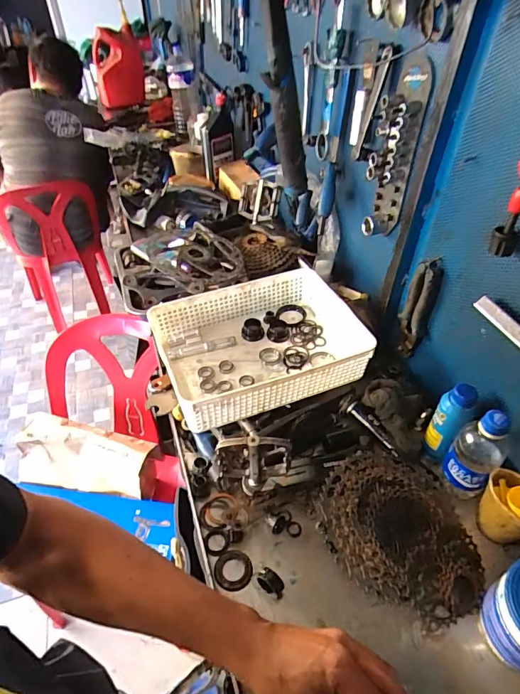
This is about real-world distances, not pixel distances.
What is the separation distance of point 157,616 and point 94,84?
2396 mm

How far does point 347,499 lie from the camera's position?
0.578 metres

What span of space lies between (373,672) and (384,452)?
0.327 metres

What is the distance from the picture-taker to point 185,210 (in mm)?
1190

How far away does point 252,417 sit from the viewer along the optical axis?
26.32 inches

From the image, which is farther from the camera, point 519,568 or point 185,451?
point 185,451

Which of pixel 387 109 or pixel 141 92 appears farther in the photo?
pixel 141 92

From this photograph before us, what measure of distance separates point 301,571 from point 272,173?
793mm

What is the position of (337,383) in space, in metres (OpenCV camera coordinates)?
(0.128, 0.061, 0.690)

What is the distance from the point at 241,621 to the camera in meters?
0.370

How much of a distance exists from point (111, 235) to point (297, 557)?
99.34 inches

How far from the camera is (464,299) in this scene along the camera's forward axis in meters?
0.584

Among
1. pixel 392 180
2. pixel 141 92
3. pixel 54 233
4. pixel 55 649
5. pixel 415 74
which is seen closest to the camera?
pixel 55 649

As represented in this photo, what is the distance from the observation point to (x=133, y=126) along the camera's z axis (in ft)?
5.891

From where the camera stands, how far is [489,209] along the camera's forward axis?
0.540 metres

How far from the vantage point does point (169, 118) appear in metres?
1.725

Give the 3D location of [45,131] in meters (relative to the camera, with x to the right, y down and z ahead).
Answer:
(-0.802, -0.805, 1.557)

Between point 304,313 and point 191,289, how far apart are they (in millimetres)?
228

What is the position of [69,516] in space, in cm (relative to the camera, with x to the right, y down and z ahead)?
(-17.7, 15.8, 38.8)

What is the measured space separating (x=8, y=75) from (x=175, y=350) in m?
2.093

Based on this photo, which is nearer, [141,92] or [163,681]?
[163,681]

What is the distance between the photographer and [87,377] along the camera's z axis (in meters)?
1.890

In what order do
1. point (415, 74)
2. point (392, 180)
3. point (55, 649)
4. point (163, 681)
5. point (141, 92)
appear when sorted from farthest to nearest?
point (141, 92), point (163, 681), point (392, 180), point (415, 74), point (55, 649)
